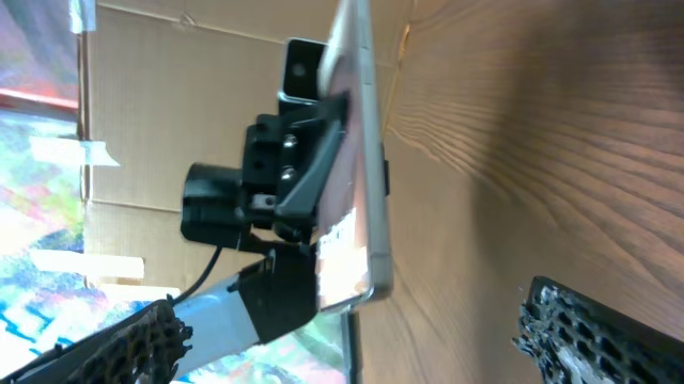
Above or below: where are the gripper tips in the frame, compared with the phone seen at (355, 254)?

below

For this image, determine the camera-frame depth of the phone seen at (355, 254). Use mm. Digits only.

129

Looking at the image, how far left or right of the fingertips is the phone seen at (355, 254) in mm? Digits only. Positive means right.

6

